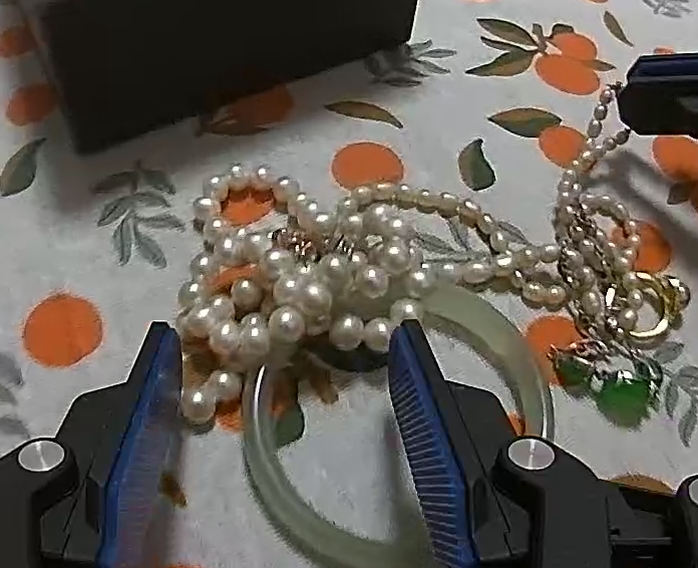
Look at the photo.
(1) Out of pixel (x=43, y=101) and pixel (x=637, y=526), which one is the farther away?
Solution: pixel (x=43, y=101)
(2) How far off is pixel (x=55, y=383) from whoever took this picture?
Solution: approx. 13.6cm
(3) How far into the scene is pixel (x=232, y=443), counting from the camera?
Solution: approx. 13.5cm
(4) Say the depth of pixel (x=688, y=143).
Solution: approx. 20.7cm
